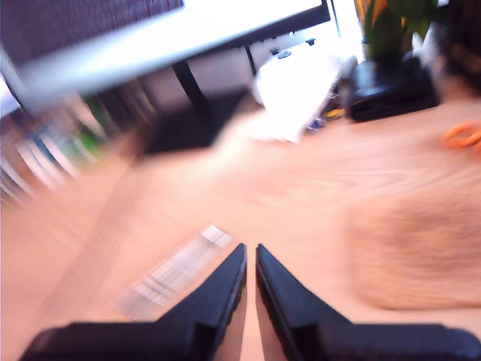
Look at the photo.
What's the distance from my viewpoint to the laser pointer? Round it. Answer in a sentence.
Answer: Seen from the camera, the laser pointer lies at a depth of 33 centimetres.
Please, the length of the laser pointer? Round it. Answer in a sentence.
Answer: The true length of the laser pointer, not its pixel size, is 12 centimetres.
